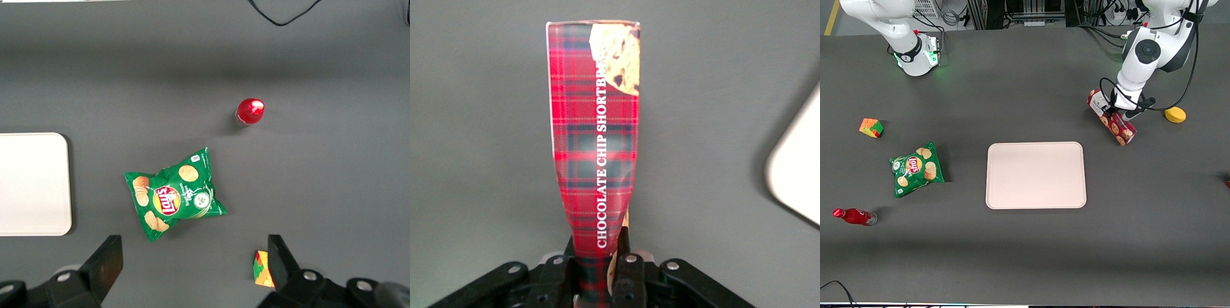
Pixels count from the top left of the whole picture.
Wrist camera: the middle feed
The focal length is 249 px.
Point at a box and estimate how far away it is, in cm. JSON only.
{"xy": [596, 135], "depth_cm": 11.1}
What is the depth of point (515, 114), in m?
0.210
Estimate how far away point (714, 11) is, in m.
0.203
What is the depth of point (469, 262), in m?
0.234
